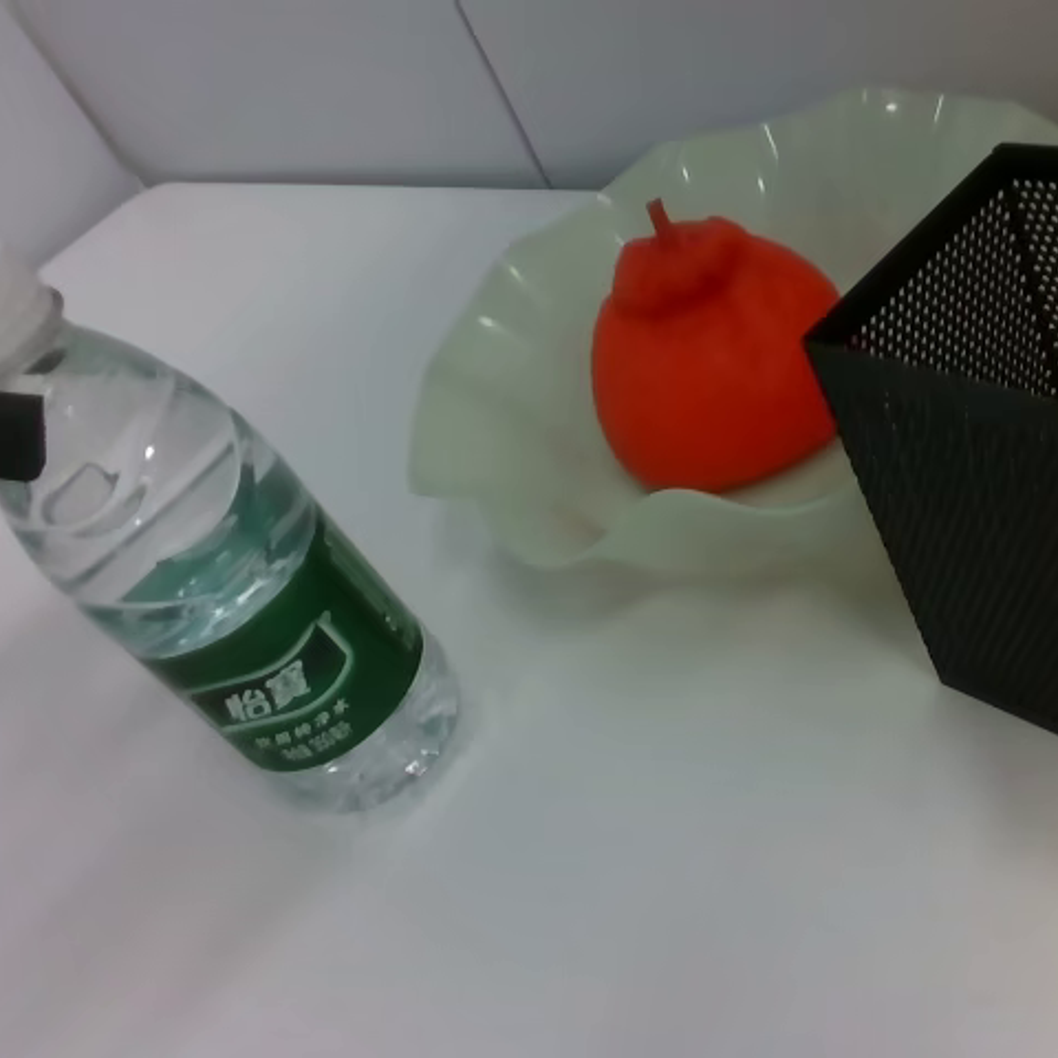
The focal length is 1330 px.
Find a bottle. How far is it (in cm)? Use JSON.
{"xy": [267, 640], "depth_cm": 32.1}
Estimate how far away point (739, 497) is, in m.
0.41
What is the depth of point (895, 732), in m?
0.33
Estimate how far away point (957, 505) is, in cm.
26.8
